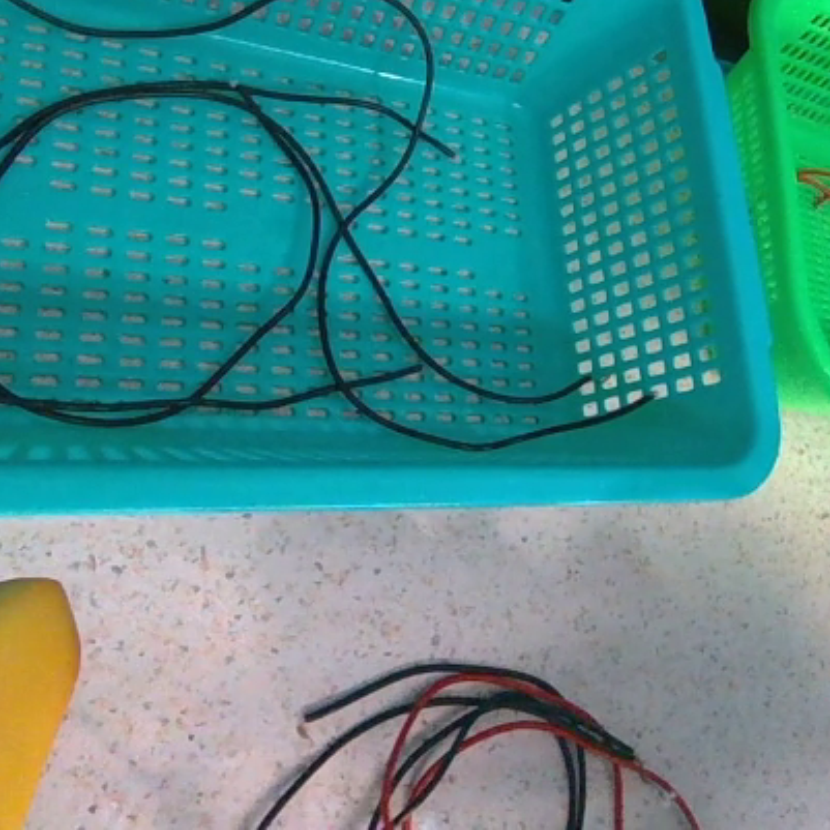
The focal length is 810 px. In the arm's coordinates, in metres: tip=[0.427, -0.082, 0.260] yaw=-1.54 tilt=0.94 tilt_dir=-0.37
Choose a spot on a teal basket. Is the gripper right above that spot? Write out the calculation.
Teal basket: at (580, 245)
Where the gripper would land: (161, 634)
Gap right in the image: about 0.172 m
Gap up in the image: about 0.187 m
Image right, in the arm's axes = (cos(yaw), sin(yaw)) = (cos(-1.54), sin(-1.54)) = (0.031, -1.000)
Image up, in the arm's axes = (-sin(yaw), cos(yaw)) = (1.000, 0.031)
Move = gap right * image right + gap up * image up = 0.172 * (0.031, -1.000) + 0.187 * (1.000, 0.031) = (0.192, -0.166) m
New position = tip + move = (0.427, -0.082) + (0.192, -0.166) = (0.619, -0.248) m
Distance to move = sqrt(0.192^2 + (-0.166)^2) = 0.254 m
Lined up (within 0.02 m)? 0.254 >= 0.02, so no
